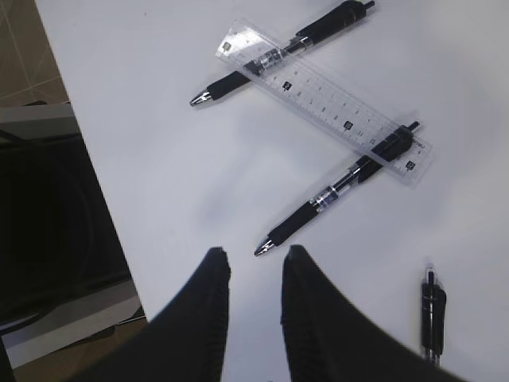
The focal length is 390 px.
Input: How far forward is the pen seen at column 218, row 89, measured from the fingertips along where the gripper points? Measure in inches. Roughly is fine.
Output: 7 in
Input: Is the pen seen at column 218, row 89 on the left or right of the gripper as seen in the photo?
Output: left
